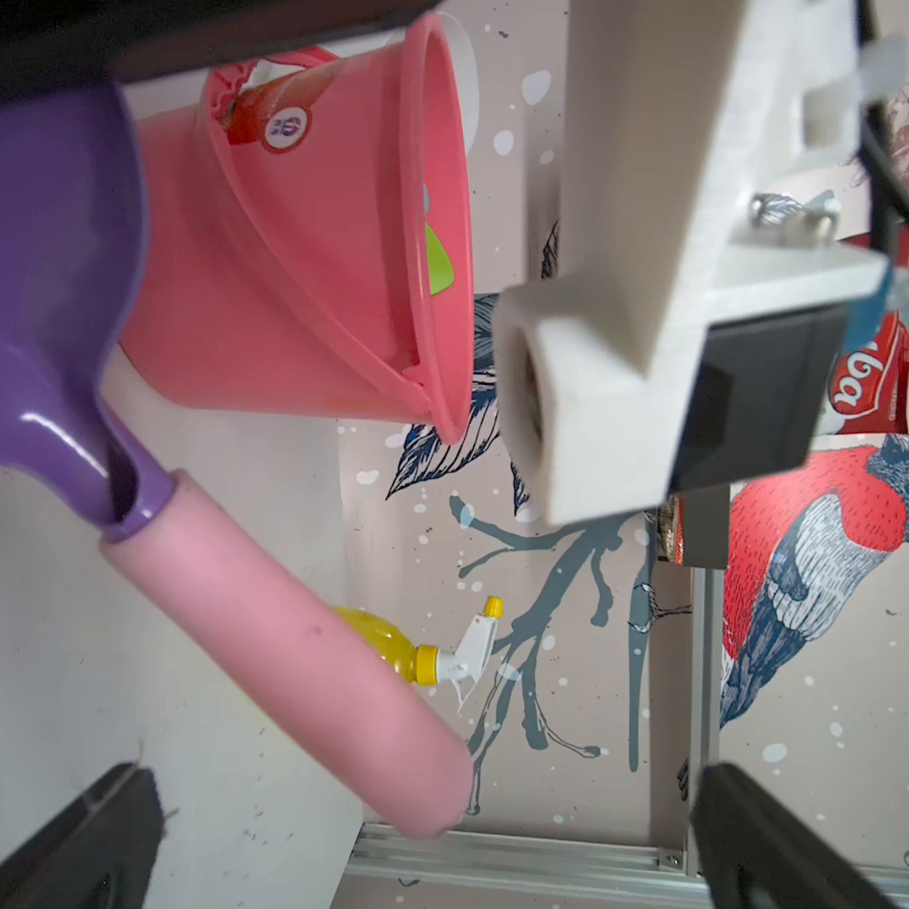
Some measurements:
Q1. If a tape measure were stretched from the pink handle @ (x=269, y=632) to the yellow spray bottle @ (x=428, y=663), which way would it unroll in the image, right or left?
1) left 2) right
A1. 2

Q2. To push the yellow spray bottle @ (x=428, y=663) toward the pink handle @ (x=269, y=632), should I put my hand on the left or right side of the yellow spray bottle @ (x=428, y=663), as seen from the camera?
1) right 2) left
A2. 1

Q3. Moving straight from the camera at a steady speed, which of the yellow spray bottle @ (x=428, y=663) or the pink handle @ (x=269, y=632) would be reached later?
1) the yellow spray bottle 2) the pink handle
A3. 1

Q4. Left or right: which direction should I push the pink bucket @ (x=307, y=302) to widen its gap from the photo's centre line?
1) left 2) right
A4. 1

